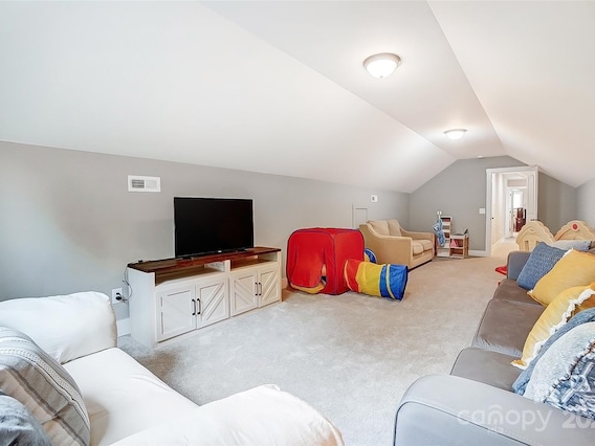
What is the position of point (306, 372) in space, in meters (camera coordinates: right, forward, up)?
(0.07, 2.26, -1.10)

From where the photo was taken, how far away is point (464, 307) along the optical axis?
3.59 meters

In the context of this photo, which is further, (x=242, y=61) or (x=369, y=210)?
(x=369, y=210)

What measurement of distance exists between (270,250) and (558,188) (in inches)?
263

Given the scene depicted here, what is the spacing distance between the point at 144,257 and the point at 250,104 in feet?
6.03

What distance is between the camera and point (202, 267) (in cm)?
351

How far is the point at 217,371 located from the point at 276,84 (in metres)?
2.41

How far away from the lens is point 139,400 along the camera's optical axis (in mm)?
1279

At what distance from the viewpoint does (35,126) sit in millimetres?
2316

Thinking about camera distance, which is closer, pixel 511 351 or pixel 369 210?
pixel 511 351

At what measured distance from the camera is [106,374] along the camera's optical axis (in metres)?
1.49

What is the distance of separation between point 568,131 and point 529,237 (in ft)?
9.36

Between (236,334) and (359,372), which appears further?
(236,334)

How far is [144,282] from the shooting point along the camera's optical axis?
273 cm

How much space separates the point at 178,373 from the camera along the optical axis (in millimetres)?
2275

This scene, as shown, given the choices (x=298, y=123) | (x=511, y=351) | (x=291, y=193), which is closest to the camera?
(x=511, y=351)

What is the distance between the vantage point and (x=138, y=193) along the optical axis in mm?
3059

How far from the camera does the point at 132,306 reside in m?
2.89

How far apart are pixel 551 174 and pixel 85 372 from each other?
8181 millimetres

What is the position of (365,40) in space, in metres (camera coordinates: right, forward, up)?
(0.48, 2.17, 1.30)

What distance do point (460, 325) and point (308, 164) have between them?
2.80 metres

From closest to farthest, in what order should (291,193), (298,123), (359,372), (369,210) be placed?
(359,372) < (298,123) < (291,193) < (369,210)

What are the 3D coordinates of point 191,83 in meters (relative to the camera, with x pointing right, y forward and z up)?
(-0.83, 2.45, 1.10)
